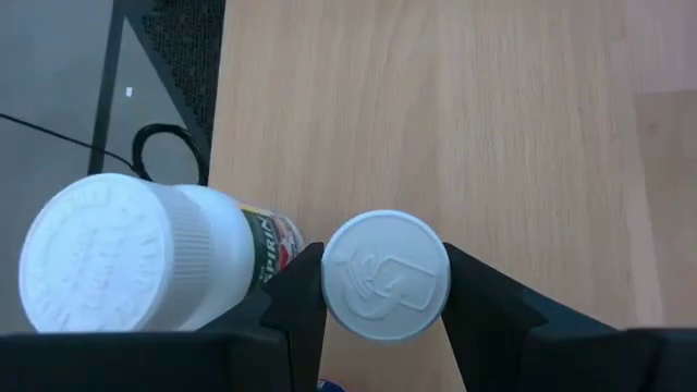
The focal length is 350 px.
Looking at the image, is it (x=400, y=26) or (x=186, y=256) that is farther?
(x=400, y=26)

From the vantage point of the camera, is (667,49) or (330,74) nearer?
(330,74)

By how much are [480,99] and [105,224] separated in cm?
15.6

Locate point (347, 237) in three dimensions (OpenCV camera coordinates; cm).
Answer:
(-0.1, 1.0, 9.4)

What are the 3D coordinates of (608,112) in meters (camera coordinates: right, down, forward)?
(0.113, -0.038, 0.154)

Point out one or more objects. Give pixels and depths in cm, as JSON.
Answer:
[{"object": "larger white aspirin bottle", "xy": [109, 253], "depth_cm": 7.7}, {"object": "small white-capped bottle", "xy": [383, 276], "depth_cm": 9.0}]

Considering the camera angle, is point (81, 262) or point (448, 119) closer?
point (81, 262)

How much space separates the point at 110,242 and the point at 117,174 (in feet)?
0.05

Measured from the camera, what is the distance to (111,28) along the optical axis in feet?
4.91

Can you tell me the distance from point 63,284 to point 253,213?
0.176 ft

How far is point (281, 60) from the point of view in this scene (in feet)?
0.63

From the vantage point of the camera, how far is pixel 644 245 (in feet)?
0.88

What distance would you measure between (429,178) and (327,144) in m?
0.05

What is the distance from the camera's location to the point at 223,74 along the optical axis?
0.644 feet

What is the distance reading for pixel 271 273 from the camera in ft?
0.38

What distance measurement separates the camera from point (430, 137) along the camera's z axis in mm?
168

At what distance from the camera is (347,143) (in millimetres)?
175

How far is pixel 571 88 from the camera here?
159 millimetres
